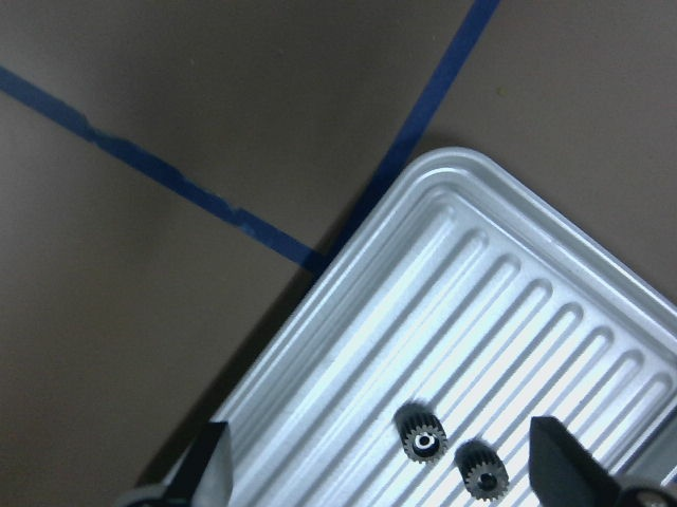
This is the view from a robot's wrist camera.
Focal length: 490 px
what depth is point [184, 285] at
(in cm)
23.9 centimeters.
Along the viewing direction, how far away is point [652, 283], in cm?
24.2 centimeters.
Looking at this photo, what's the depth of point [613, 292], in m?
0.241 meters.
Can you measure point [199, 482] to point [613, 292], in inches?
8.3 inches.
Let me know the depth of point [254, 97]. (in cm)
22.7 centimeters.
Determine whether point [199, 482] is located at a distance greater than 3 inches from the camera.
Yes.
